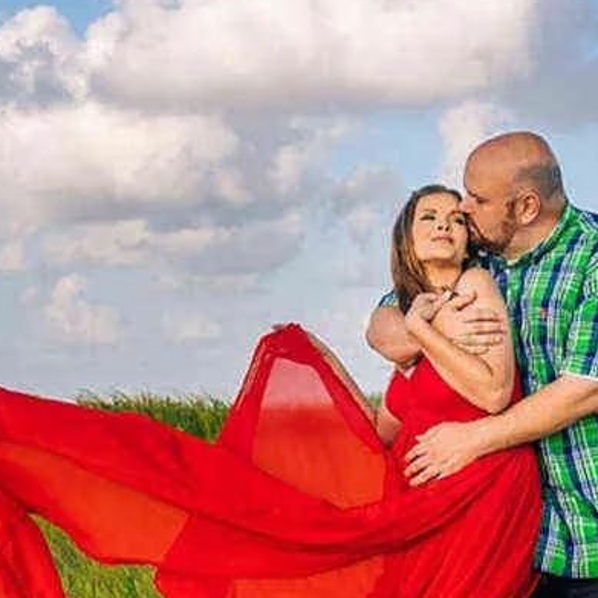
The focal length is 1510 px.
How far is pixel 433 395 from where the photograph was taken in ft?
18.0

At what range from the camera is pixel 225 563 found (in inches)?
217

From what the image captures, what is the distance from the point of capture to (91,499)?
18.5 feet

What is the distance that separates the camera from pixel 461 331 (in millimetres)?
5222

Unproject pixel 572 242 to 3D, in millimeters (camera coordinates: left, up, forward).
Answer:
(-977, 203, 5434)

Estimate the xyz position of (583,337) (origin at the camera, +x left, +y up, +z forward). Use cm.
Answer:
(-99, -13, 530)

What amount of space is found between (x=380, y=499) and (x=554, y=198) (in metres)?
1.27

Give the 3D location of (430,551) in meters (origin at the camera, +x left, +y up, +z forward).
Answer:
(-0.47, -0.90, 5.44)

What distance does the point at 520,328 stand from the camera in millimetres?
5482

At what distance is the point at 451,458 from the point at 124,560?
4.16 feet

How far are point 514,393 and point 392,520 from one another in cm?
64

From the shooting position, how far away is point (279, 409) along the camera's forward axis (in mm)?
5865

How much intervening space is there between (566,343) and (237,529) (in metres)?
1.35

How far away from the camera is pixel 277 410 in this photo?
586 centimetres

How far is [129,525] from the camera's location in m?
5.60

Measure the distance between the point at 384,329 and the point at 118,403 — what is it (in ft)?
41.8

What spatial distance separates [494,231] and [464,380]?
55cm

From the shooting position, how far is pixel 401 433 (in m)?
5.60
